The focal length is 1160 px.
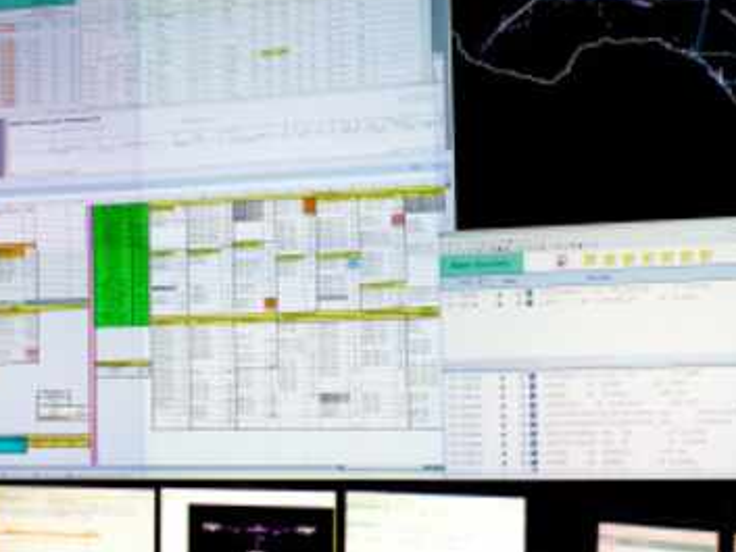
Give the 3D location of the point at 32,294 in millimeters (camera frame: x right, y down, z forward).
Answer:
(-890, 50, 3091)

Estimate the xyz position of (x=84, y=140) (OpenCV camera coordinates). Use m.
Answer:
(-0.75, -0.36, 3.08)

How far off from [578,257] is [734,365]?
429mm

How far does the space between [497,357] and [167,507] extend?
87 centimetres

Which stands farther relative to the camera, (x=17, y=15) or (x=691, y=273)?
(x=17, y=15)

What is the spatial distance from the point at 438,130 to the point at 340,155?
26cm

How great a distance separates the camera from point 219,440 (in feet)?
9.64

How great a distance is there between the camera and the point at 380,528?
2.60 m

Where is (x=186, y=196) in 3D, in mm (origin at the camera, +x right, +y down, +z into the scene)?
(-466, -204, 2995)

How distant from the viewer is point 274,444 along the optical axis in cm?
290

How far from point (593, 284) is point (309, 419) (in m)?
0.77

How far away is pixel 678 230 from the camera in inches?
105

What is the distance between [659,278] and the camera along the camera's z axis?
2669 millimetres

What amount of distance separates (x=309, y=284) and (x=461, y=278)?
387mm

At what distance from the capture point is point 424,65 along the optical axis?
9.35ft

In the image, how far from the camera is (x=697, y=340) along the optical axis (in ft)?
8.66

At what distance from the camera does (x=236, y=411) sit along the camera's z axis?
293 centimetres

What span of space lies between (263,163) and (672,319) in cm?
108

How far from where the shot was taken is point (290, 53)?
2951mm
